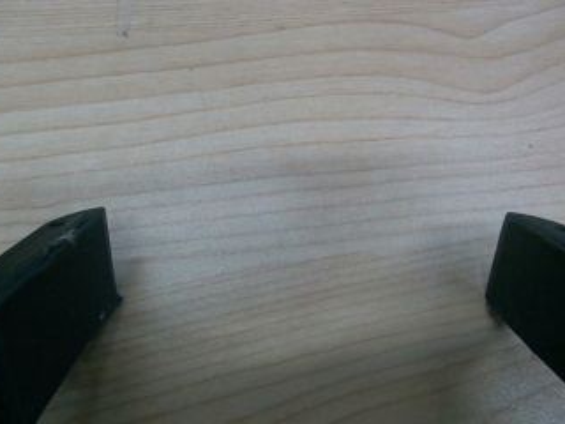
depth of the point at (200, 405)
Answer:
roughly 8.6 centimetres
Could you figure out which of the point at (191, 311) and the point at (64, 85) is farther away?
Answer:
the point at (64, 85)
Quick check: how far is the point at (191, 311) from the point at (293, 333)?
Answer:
roughly 2.6 centimetres
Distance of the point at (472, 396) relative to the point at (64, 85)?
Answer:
roughly 14.5 centimetres
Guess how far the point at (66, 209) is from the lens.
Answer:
roughly 10.4 centimetres
